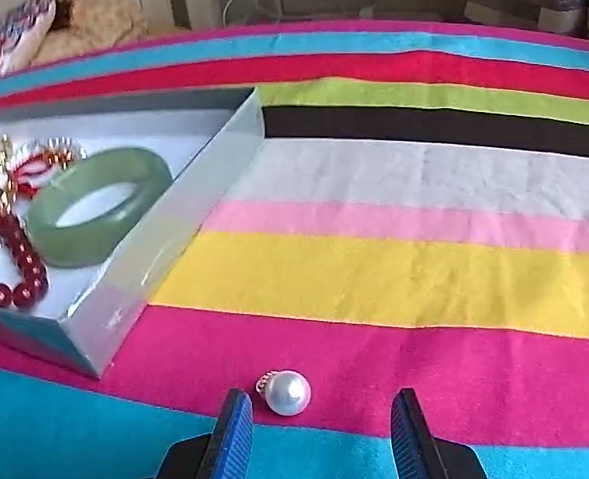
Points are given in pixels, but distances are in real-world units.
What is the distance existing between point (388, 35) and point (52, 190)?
0.320 meters

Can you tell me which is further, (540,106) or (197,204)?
(540,106)

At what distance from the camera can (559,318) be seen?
15.1cm

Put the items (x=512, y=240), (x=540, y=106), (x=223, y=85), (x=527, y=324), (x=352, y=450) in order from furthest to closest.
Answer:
1. (x=223, y=85)
2. (x=540, y=106)
3. (x=512, y=240)
4. (x=527, y=324)
5. (x=352, y=450)

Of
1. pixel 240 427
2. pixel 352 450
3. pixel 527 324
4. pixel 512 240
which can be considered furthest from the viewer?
pixel 512 240

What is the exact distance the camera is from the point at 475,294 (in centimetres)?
16.5

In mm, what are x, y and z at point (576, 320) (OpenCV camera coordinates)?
(100, 27, 149)

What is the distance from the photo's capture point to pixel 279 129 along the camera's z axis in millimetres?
279

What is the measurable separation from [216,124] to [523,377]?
0.686ft

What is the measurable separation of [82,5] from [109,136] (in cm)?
94.5

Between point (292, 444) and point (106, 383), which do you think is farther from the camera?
point (106, 383)

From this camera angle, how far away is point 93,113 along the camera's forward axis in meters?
0.298

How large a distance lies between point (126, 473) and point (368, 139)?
20.4 cm

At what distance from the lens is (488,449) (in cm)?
12.0

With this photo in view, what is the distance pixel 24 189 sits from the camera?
250 millimetres

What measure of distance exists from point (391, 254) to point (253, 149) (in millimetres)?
105

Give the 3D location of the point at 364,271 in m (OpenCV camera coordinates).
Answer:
(0.027, 0.012, 0.181)

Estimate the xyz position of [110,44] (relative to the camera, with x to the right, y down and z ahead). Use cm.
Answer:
(-42.5, -45.7, 99.8)

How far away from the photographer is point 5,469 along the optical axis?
0.430 feet

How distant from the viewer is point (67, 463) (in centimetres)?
13.2

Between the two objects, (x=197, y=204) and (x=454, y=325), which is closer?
(x=454, y=325)

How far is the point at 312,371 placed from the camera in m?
0.150

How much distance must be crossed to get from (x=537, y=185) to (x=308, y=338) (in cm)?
13.7
